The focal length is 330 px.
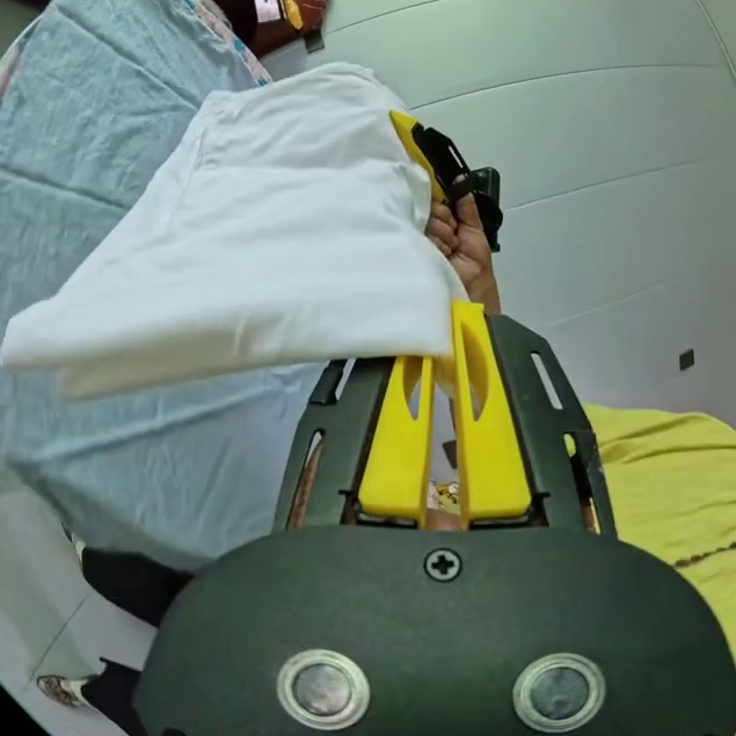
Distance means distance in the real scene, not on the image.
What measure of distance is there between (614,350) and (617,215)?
0.912 m

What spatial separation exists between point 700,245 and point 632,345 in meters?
0.909

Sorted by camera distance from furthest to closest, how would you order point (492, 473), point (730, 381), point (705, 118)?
point (730, 381) → point (705, 118) → point (492, 473)

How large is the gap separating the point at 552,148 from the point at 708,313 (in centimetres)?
173.5

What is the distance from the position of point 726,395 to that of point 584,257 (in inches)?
79.52

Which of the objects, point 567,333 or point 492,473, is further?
point 567,333

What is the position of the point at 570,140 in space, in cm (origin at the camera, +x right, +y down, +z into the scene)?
(111.7, -129.2, 131.9)

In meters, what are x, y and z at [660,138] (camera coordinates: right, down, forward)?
(1.767, -1.398, 1.131)

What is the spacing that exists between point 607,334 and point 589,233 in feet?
2.262

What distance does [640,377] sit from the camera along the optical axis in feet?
5.932

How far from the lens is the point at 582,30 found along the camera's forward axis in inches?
38.34

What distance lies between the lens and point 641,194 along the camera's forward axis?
4.348 ft

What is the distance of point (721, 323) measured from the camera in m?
1.493

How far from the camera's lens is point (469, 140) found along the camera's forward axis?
1.461 metres

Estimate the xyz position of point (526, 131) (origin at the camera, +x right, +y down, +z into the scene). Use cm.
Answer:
(84.1, -132.0, 136.3)

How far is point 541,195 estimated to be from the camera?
4.901 ft

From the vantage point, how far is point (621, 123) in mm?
1178

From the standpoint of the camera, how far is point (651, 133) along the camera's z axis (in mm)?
1138

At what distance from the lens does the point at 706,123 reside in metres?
0.949

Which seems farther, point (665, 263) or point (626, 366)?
point (626, 366)

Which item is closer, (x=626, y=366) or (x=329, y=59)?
(x=329, y=59)

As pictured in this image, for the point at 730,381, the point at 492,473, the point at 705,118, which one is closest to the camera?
the point at 492,473

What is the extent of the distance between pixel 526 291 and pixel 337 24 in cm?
208.4
